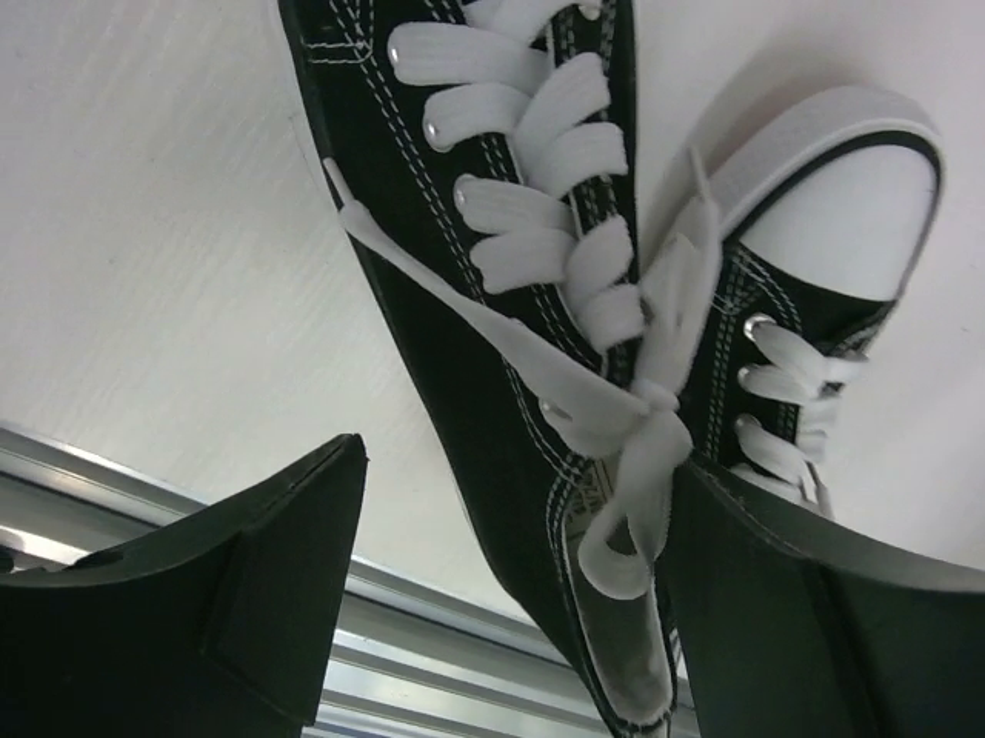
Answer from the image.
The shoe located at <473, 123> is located 7.5 centimetres from the end effector's fingertips.
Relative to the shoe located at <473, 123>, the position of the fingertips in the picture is lower.
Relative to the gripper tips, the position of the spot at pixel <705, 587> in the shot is lower.
